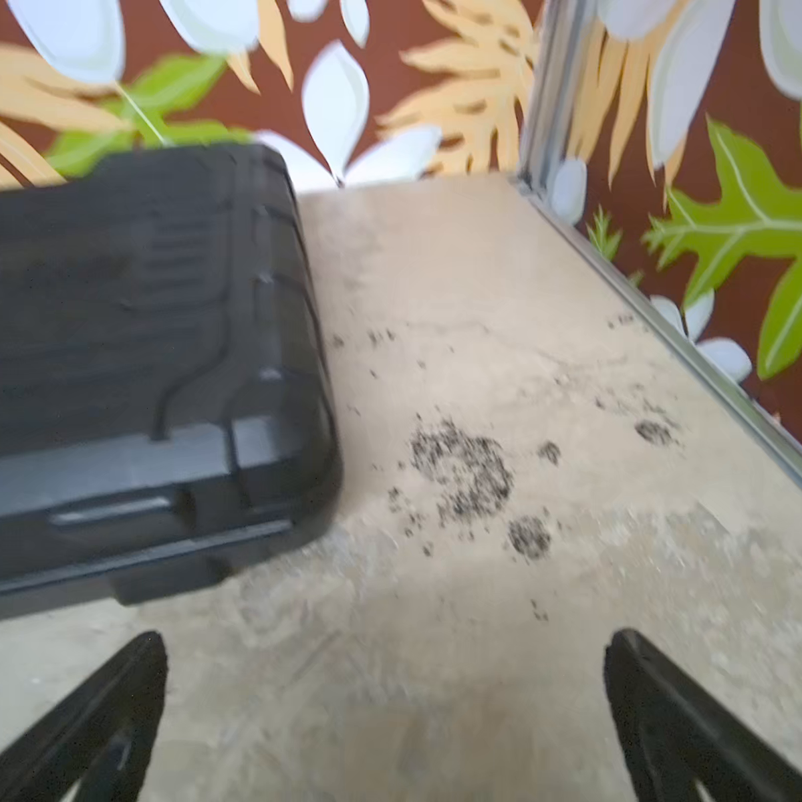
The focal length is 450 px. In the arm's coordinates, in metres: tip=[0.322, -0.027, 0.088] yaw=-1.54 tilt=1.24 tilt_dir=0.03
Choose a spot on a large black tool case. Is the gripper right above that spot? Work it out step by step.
Large black tool case: pixel (42, 413)
Going straight down, the gripper lands at: (388, 740)
Offset right in the image ≈ -0.114 m
Offset up in the image ≈ 0.070 m
Image right, in the arm's axes = (cos(yaw), sin(yaw)) = (cos(-1.54), sin(-1.54)) = (0.031, -1.000)
Image up, in the arm's axes = (-sin(yaw), cos(yaw)) = (1.000, 0.031)
Move = offset right × image right + offset up × image up = -0.114 × (0.031, -1.000) + 0.070 × (1.000, 0.031) = (0.066, 0.116) m
Target = tip + move = (0.322, -0.027) + (0.066, 0.116) = (0.388, 0.089) m
Distance to move = √(0.066² + 0.116²) = 0.133 m
Lined up (within 0.02 m)? 0.133 ≥ 0.02, so no
